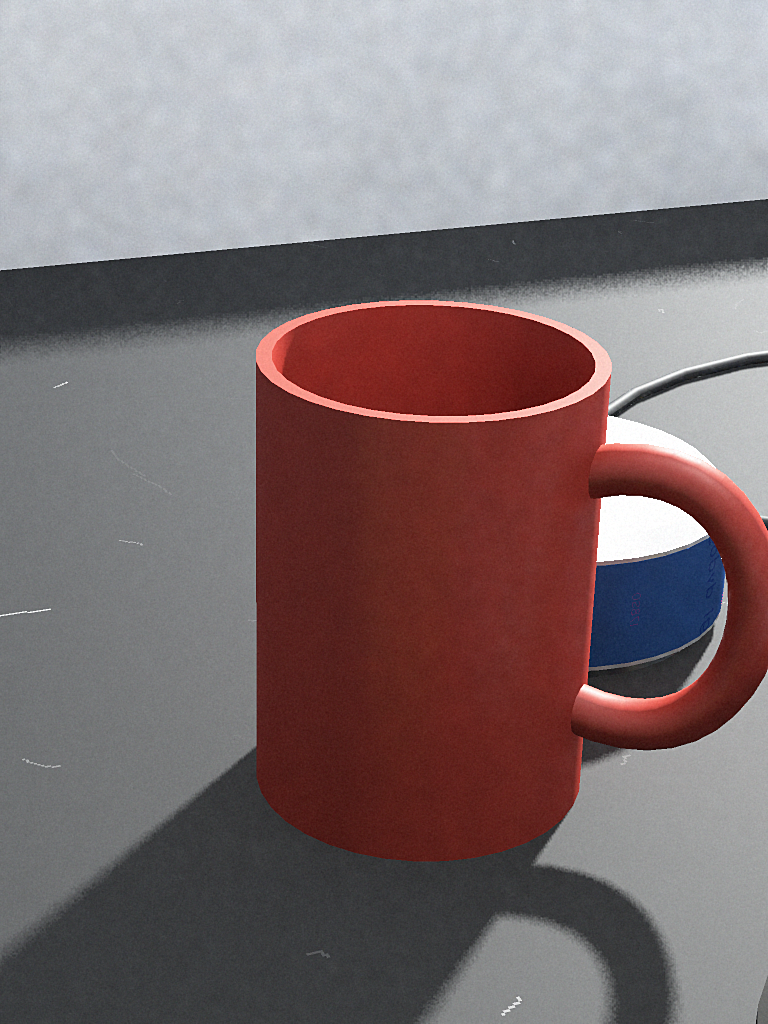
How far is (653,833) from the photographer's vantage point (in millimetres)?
393

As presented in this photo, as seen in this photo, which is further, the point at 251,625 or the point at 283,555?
the point at 251,625

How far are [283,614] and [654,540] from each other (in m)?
0.101

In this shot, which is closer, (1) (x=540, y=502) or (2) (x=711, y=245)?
(1) (x=540, y=502)

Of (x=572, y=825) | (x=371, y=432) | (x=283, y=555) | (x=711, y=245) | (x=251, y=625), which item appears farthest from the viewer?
(x=711, y=245)

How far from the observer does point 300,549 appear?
0.366 m

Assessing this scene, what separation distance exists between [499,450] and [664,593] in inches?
4.22

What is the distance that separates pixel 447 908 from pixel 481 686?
41mm

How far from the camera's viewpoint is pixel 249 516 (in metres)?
0.525

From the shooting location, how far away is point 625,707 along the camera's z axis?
1.267 feet

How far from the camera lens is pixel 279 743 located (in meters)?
0.389

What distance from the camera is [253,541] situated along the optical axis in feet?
1.677

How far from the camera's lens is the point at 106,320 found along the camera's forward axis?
665 millimetres

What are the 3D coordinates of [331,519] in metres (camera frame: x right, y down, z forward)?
(-0.009, 0.001, 0.359)

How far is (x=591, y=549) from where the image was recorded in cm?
37.8

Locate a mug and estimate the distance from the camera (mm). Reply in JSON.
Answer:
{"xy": [457, 576], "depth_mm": 358}

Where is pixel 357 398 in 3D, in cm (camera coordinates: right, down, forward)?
(-0.5, -2.3, 40.8)

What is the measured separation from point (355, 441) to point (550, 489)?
3.7cm
